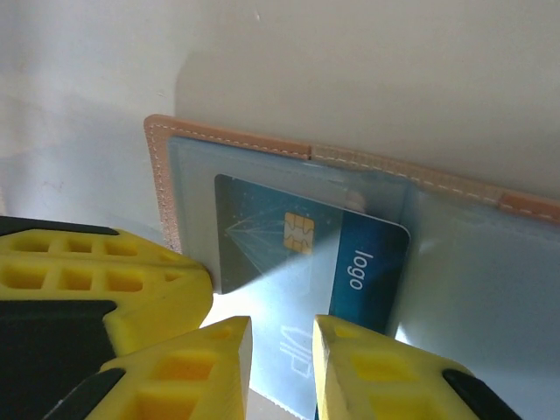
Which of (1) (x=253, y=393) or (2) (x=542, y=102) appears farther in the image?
(1) (x=253, y=393)

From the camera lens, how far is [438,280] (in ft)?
0.25

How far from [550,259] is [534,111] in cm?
2.7

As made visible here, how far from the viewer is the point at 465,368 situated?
64 millimetres

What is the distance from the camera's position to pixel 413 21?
0.217 ft

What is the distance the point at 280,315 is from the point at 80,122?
11.4cm

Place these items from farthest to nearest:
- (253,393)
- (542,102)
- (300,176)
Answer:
(253,393) > (300,176) > (542,102)

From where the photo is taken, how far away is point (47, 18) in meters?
0.13

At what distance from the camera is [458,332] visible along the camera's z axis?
0.08 metres

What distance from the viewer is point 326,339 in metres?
0.07

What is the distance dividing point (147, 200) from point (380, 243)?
96 millimetres

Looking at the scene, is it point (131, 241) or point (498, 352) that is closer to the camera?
point (498, 352)

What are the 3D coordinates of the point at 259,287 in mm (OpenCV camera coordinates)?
(-6, 24, 106)

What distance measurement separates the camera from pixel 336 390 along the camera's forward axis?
0.203 feet

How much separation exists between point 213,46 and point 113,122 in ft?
0.19

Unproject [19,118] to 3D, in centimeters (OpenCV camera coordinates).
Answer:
(-12.8, -4.5, 16.9)

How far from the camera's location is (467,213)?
68 millimetres

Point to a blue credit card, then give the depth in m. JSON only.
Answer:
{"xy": [297, 236], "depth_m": 0.090}
